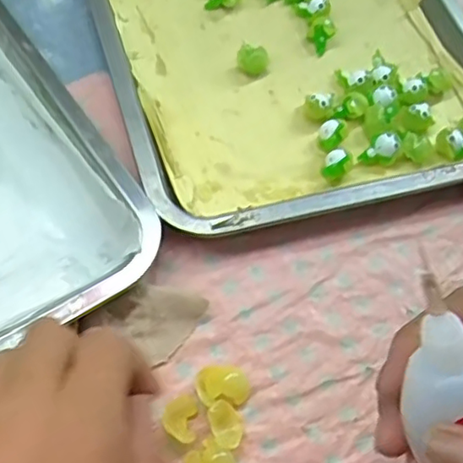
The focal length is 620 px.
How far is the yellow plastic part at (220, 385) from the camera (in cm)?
33.0
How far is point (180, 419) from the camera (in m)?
0.317
